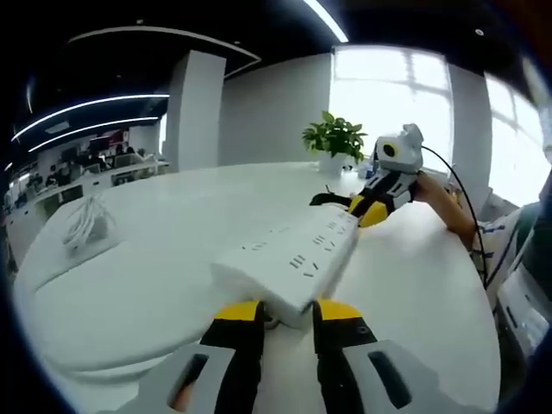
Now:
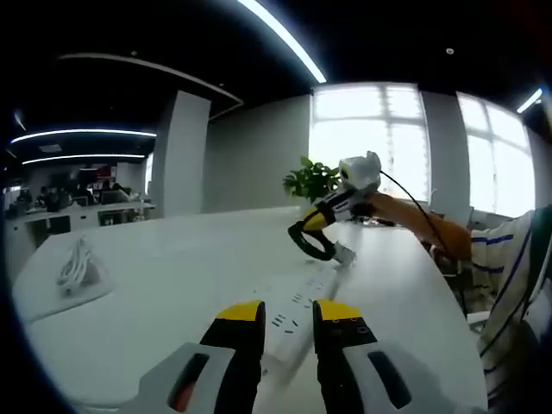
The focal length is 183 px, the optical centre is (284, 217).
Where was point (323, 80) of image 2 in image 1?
[346, 40]
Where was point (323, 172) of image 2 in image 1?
[345, 128]
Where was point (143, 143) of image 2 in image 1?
[156, 105]
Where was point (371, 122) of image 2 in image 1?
[394, 86]
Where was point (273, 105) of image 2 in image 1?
[292, 62]
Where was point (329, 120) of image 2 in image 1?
[351, 79]
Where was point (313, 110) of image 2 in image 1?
[334, 69]
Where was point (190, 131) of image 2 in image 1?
[205, 89]
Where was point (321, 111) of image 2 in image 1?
[342, 70]
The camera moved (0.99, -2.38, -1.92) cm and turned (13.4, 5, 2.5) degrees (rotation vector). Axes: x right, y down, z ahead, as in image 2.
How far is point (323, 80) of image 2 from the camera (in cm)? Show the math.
Match in image 1: (346, 40)
Lens distortion: too large to triangulate
Depth by eye ≈ 197.1 cm
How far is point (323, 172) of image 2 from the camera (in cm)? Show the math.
Match in image 1: (345, 128)
Lens distortion: too large to triangulate
Depth by eye ≈ 103.1 cm
